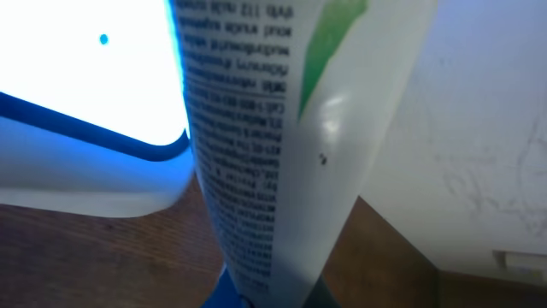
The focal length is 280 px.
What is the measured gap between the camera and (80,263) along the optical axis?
5.57 inches

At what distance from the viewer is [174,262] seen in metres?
0.179

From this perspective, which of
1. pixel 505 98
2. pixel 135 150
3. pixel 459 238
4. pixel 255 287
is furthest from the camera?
pixel 459 238

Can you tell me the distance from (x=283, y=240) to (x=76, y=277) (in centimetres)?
13.8

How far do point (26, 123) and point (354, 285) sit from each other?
1.211ft

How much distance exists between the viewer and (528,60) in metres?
0.166

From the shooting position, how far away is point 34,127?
0.088 meters

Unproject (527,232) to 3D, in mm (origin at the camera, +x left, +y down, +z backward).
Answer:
(-354, 109, -379)

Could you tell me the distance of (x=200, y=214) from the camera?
0.649 feet

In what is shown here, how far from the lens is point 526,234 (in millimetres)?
389

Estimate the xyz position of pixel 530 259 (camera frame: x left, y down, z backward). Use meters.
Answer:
(-0.441, 0.181, -0.469)

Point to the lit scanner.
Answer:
(85, 77)

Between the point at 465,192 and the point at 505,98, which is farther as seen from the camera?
the point at 465,192

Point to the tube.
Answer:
[282, 128]

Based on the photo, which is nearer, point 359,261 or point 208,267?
point 208,267

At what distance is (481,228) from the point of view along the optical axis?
0.407 metres

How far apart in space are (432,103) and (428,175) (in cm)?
12.9

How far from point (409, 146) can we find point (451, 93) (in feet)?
0.265

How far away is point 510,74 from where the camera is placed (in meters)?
0.177
